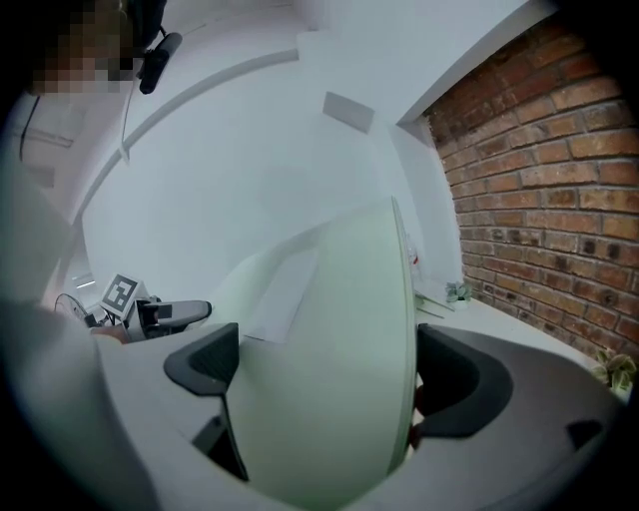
distance from camera to the surface at 454,275:
591 millimetres
spatial distance the surface at 234,165 to the surface at 440,304:
1005 millimetres
the surface at 197,159 camera depth:
562 millimetres
straight-line distance the surface at 241,250 to the surface at 197,159:
536 millimetres
distance camera to the surface at 238,221:
627 millimetres
estimated depth of the surface at 241,250:
644 millimetres
nearer to lens (the surface at 440,304 / the surface at 234,165):
The surface at 440,304
